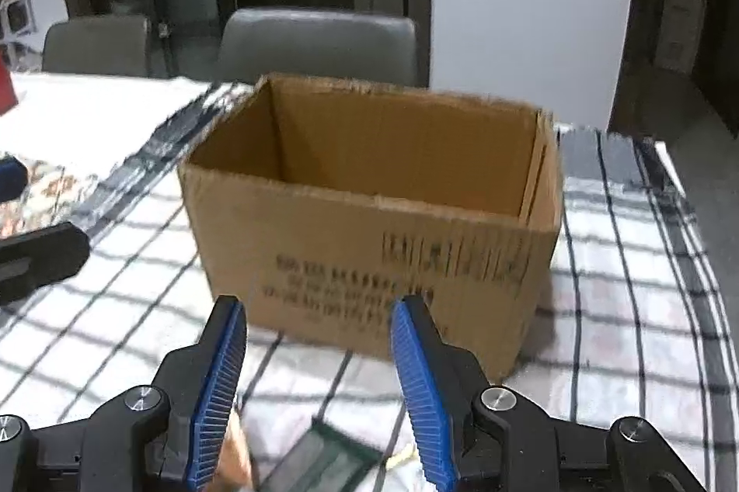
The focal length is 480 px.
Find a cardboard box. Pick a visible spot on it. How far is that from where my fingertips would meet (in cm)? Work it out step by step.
Where the fingertips would meet: at (322, 311), depth ~ 12.9 cm
Cardboard box: at (335, 199), depth ~ 25.6 cm
Ahead = object depth - fingertip depth = 25.6 - 12.9 = 12.7 cm
Right of the fingertips ~ 0.8 cm
Down from the fingertips ~ -2.5 cm
Distance = sqrt(ahead**2 + right**2 + down**2) = sqrt(12.7**2 + 0.8**2 + (-2.5)**2) = 13.0 cm
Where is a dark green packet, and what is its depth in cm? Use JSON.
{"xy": [322, 469], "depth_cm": 25.4}
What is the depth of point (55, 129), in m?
0.722
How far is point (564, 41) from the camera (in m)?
1.216
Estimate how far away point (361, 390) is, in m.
0.314
